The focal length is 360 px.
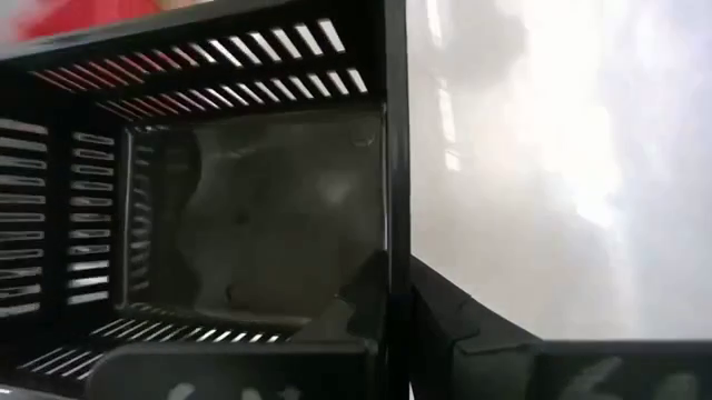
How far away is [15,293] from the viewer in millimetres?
176

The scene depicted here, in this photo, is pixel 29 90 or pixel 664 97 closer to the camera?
pixel 29 90

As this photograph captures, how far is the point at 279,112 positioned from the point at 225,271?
0.302ft

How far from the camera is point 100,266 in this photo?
8.22 inches

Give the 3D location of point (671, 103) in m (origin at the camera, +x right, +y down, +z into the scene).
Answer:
(0.250, -0.080, 0.285)

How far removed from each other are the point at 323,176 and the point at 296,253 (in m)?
0.043

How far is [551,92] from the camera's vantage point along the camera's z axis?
1.059 feet

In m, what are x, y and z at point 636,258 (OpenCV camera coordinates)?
(0.226, 0.045, 0.289)

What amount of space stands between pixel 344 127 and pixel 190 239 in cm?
11.0

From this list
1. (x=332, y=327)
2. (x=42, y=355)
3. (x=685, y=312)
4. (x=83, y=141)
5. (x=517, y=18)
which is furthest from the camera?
(x=517, y=18)

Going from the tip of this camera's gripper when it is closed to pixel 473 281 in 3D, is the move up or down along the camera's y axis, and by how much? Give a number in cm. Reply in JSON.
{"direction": "down", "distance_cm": 5.6}

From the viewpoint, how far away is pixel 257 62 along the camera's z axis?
15.2cm

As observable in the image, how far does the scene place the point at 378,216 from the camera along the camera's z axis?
0.176 m

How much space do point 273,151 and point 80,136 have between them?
0.111 meters

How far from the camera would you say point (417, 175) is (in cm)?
37.3

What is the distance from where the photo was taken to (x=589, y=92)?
1.017 ft

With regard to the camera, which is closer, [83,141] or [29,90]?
[29,90]

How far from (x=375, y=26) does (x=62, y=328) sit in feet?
0.721

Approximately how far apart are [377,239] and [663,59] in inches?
11.64

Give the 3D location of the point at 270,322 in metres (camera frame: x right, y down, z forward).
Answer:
(-0.046, 0.062, 0.188)

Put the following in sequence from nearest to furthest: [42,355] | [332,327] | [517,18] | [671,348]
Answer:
[671,348] → [332,327] → [42,355] → [517,18]

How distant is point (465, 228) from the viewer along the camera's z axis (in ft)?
1.146

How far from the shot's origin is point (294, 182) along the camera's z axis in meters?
0.190

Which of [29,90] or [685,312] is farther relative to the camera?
[685,312]

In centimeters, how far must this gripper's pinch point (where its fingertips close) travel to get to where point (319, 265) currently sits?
8.0

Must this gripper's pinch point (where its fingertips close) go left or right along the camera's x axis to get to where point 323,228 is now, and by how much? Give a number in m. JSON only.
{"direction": "left", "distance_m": 0.028}

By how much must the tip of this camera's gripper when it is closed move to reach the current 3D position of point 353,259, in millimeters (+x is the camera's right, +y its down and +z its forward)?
(-13, 9, 68)
